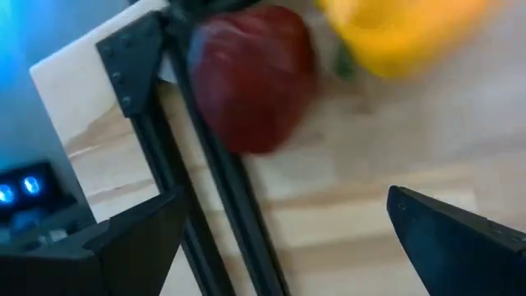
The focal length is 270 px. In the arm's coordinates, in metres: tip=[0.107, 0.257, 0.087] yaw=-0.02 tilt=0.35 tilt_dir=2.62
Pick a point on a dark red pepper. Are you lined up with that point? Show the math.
Dark red pepper: at (250, 78)
Spot straight below the gripper: (318, 153)
Offset right in the picture ≈ -0.029 m
Offset up in the picture ≈ 0.050 m
Picture right, in the arm's axes = (cos(yaw), sin(yaw)) = (cos(-0.02), sin(-0.02)) = (1.000, -0.020)
Picture up, in the arm's axes = (-sin(yaw), cos(yaw)) = (0.020, 1.000)
Move = offset right × picture right + offset up × picture up = -0.029 × (1.000, -0.020) + 0.050 × (0.020, 1.000) = (-0.028, 0.051) m
Target = tip + move = (0.107, 0.257) + (-0.028, 0.051) = (0.079, 0.308) m
Length of the move = √((-0.028)² + 0.051²) = 0.058 m
Lined up (within 0.02 m)? 0.058 ≥ 0.02, so no
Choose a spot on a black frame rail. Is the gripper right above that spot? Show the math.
Black frame rail: at (227, 181)
Spot straight below the gripper: (318, 153)
Offset right in the picture ≈ -0.069 m
Offset up in the picture ≈ -0.022 m
Picture right, in the arm's axes = (cos(yaw), sin(yaw)) = (cos(-0.02), sin(-0.02)) = (1.000, -0.020)
Picture up, in the arm's axes = (-sin(yaw), cos(yaw)) = (0.020, 1.000)
Move = offset right × picture right + offset up × picture up = -0.069 × (1.000, -0.020) + (-0.022) × (0.020, 1.000) = (-0.069, -0.021) m
Target = tip + move = (0.107, 0.257) + (-0.069, -0.021) = (0.038, 0.236) m
Length of the move = √((-0.069)² + (-0.021)²) = 0.072 m
Lined up (within 0.02 m)? 0.072 ≥ 0.02, so no
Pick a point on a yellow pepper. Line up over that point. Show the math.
Yellow pepper: at (402, 33)
Spot straight below the gripper: (318, 153)
Offset right in the picture ≈ 0.042 m
Offset up in the picture ≈ 0.067 m
Picture right, in the arm's axes = (cos(yaw), sin(yaw)) = (cos(-0.02), sin(-0.02)) = (1.000, -0.020)
Picture up, in the arm's axes = (-sin(yaw), cos(yaw)) = (0.020, 1.000)
Move = offset right × picture right + offset up × picture up = 0.042 × (1.000, -0.020) + 0.067 × (0.020, 1.000) = (0.043, 0.066) m
Target = tip + move = (0.107, 0.257) + (0.043, 0.066) = (0.150, 0.323) m
Length of the move = √(0.043² + 0.066²) = 0.079 m
Already lined up (within 0.02 m)? 0.079 ≥ 0.02, so no
